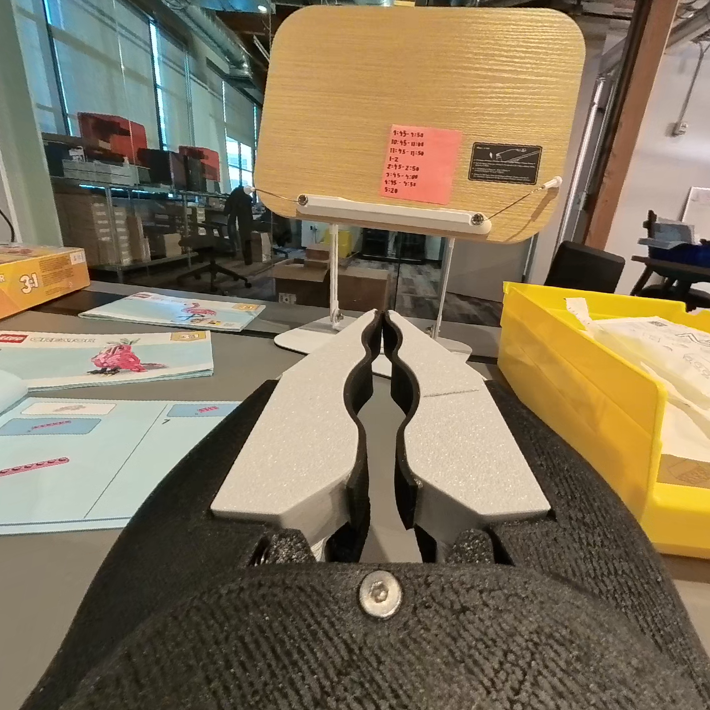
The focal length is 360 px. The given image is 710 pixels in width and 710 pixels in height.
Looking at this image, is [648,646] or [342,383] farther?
[342,383]

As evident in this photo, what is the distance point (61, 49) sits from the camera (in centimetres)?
342.5

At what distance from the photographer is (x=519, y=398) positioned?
1.134 feet

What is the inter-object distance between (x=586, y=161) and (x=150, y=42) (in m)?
5.327

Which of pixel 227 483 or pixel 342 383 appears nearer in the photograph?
pixel 227 483

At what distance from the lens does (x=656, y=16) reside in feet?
6.380

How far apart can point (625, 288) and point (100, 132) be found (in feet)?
18.565

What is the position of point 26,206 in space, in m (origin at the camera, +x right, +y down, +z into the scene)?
(-2.456, -1.144, 2.908)

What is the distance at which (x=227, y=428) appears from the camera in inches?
3.35

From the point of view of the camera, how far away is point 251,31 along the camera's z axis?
14.637 feet

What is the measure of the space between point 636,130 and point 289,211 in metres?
2.924

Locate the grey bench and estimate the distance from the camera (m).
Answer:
(49, 589), 0.166 m

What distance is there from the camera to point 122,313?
493 millimetres

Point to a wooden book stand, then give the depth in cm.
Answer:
(419, 104), 37.5 cm

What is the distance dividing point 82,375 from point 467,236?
15.38 inches

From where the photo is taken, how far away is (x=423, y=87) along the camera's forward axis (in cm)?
37.3

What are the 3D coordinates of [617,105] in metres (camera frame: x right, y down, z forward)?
(1.748, -1.660, 2.175)

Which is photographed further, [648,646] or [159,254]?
[159,254]

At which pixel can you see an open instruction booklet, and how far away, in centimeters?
(72, 450), 24.6 centimeters

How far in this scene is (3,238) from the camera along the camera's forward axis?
2.803 m
